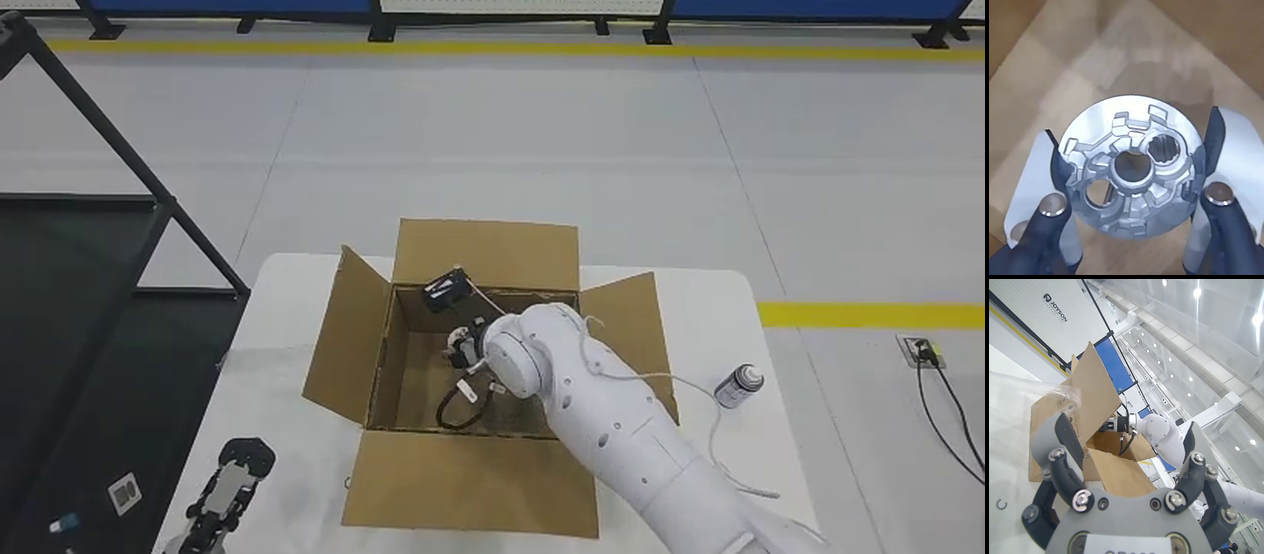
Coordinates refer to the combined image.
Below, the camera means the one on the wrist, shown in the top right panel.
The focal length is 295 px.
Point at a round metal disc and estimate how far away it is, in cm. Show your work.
Location: (1128, 176)
Opposite edges: (1124, 96), (1144, 237)
Size in pixels = √((1144 - 1124)² + (237 - 96)²) = 142 px
True size ≈ 5.2 cm
Distance = focal length × true size / size in pixels = 295 × 5.2 / 142 = 10.8 cm
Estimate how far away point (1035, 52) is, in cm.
21.1
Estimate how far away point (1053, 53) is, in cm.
21.0
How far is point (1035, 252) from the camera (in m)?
0.07
